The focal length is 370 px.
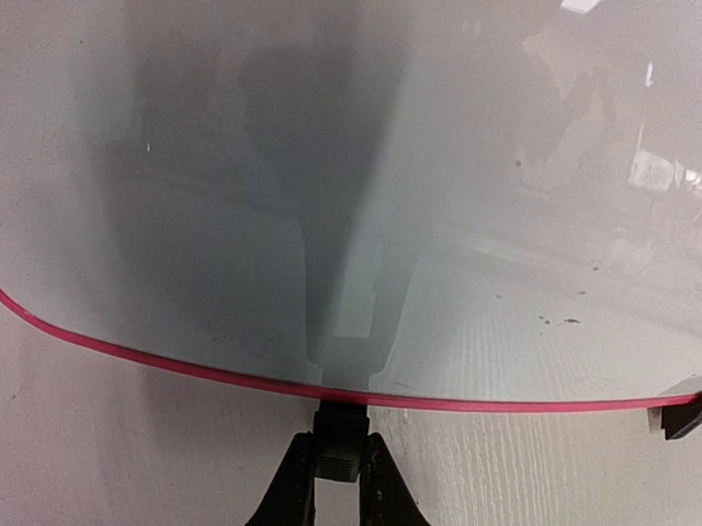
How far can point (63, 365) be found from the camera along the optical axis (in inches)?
4.28

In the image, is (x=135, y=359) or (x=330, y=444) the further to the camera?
(x=135, y=359)

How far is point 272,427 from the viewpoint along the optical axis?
0.368ft

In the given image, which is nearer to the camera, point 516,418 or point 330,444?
point 330,444

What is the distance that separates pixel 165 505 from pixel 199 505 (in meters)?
0.013

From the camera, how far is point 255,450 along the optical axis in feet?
0.357

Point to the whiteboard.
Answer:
[527, 252]

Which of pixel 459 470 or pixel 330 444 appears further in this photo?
pixel 459 470

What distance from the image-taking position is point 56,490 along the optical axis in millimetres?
93

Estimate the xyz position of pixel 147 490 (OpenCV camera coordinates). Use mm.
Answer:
(-67, 81, 100)

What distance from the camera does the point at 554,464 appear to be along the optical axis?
0.376 feet

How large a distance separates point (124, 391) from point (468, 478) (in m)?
0.125

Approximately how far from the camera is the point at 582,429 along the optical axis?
11.9 cm

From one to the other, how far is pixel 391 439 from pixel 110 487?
103mm

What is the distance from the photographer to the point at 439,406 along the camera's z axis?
0.120 metres

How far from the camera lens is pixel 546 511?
0.109 m

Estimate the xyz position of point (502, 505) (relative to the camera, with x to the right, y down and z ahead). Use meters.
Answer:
(0.060, 0.093, 0.109)

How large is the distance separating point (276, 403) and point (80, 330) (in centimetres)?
7.7
